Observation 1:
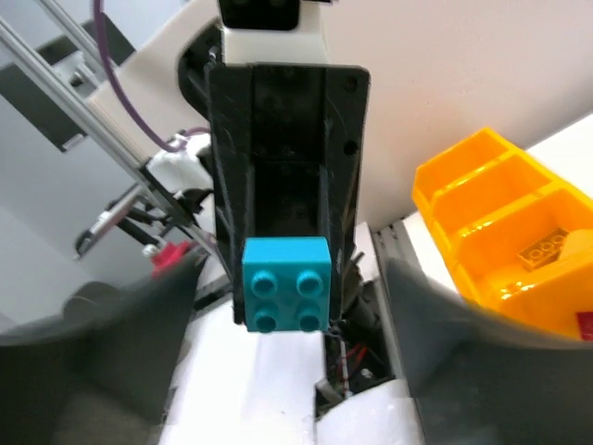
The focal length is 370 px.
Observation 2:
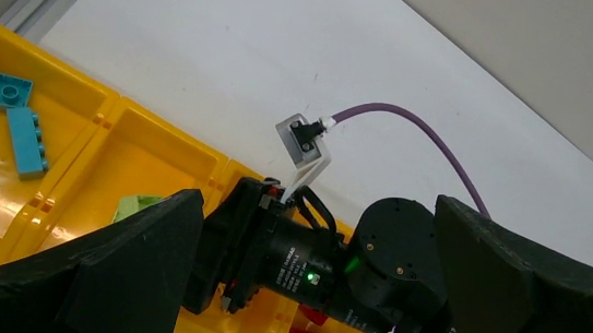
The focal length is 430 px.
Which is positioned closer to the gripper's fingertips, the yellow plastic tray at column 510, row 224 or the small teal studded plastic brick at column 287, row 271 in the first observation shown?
small teal studded plastic brick
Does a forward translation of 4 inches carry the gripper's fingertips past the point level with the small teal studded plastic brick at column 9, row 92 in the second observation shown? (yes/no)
No.
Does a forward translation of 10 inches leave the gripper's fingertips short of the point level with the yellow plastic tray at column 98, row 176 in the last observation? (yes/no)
No.
